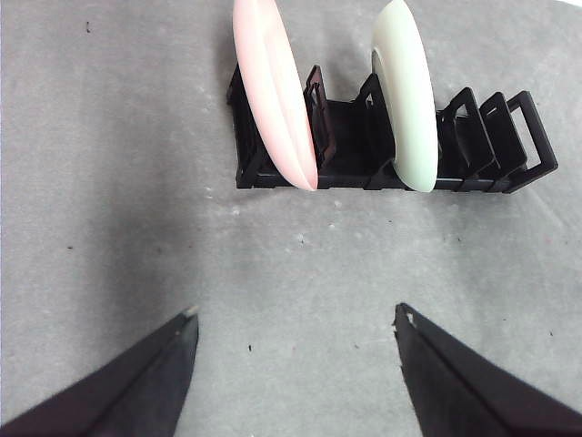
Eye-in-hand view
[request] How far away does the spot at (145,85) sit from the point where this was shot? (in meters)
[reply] 0.45
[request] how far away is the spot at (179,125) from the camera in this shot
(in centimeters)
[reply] 44
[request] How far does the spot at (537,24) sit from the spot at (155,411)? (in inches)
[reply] 38
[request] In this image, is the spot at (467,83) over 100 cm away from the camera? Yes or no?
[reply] no
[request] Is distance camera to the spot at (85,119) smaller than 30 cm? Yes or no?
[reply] no
